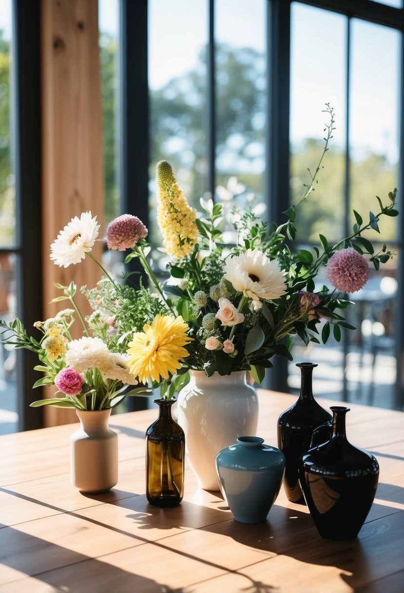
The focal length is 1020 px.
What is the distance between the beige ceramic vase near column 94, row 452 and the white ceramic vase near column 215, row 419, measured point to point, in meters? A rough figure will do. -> 0.21 m
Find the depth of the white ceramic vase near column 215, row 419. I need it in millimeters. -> 1702 mm
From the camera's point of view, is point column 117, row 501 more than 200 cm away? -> no
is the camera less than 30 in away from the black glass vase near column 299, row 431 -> no
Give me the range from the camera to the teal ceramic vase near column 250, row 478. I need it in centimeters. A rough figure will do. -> 156 cm
